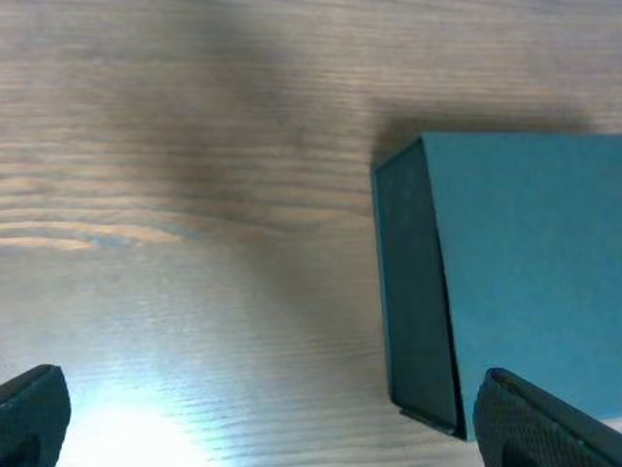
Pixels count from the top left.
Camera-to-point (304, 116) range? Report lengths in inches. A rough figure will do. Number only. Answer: 14
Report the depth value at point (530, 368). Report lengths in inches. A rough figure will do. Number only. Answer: 11
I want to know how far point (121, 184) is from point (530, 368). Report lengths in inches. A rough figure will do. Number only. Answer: 11
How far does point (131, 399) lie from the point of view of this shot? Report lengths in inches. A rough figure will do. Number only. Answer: 11
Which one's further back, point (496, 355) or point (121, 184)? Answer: point (121, 184)
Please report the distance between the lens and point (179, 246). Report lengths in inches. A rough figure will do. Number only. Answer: 12
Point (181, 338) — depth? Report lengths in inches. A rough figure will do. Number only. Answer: 12
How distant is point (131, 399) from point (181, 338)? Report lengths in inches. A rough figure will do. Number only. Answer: 2
